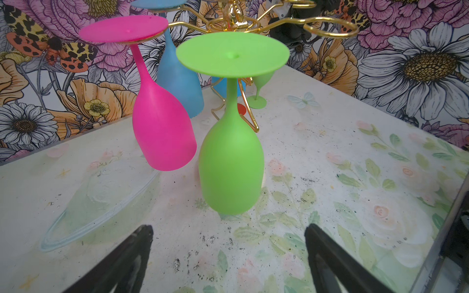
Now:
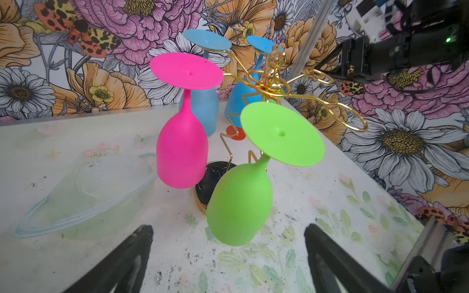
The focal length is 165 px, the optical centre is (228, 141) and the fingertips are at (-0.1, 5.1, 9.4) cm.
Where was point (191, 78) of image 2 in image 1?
[129, 34]
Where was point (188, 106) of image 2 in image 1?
[145, 74]
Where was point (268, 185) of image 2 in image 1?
[249, 134]
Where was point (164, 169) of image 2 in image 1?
[149, 154]
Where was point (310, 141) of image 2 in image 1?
[272, 53]
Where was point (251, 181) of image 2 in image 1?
[229, 135]
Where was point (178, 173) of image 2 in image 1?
[164, 154]
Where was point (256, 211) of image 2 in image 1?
[246, 167]
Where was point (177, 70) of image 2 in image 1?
[114, 31]
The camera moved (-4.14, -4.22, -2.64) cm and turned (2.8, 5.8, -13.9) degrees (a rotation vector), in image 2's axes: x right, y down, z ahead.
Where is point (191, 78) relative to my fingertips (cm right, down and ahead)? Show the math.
In image 1: (129, 34)
Lens distortion: small
Without the rotation = (129, 34) rotated by (-2.8, -5.8, 13.9) degrees = (138, 16)
Disparity in y = 16 - 78 = -62 px
Pixels from centre = 16 - 141 = -125 px
Depth = (focal length * move down - pixels from centre * move ahead) / disparity = (165 * (-4.22) - (-125) * (-2.64)) / (-62) = (-696.3 - 330) / (-62) = -1026.3 / (-62) = 16.6 cm
Right of the camera ~ -3.8 cm
Down from the camera ~ -5.9 cm
Offset = (right, down, depth) - fingertips = (-3.8, -5.9, 16.6) - (-0.1, 5.1, 9.4) = (-3.7, -11.0, 7.2) cm
Is that point where the fingertips would close? no
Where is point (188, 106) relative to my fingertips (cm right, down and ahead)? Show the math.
In image 1: (145, 74)
Lens distortion: small
Without the rotation = (145, 74) rotated by (-2.8, -5.8, 13.9) degrees = (144, 60)
Disparity in y = 60 - 106 = -46 px
Pixels from centre = 60 - 141 = -81 px
Depth = (focal length * move down - pixels from centre * move ahead) / disparity = (165 * (-4.22) - (-81) * (-2.64)) / (-46) = (-696.3 - 213.84) / (-46) = -910.14 / (-46) = 19.8 cm
Right of the camera ~ -4.8 cm
Down from the camera ~ -3.9 cm
Offset = (right, down, depth) - fingertips = (-4.8, -3.9, 19.8) - (-0.1, 5.1, 9.4) = (-4.7, -9.0, 10.4) cm
Is that point where the fingertips would close? no
